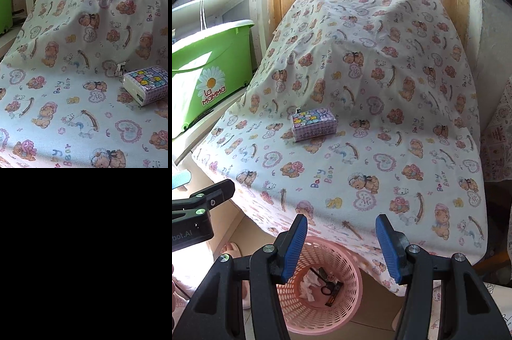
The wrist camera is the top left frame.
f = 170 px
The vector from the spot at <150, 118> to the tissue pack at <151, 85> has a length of 48 mm.
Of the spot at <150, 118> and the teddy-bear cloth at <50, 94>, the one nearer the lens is the spot at <150, 118>.
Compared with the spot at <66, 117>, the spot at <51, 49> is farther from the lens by 82 mm.
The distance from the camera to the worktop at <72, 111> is 228 mm.
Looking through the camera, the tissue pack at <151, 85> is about 227 mm away.
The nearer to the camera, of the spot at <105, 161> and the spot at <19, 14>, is the spot at <105, 161>.
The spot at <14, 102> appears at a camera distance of 251 mm.
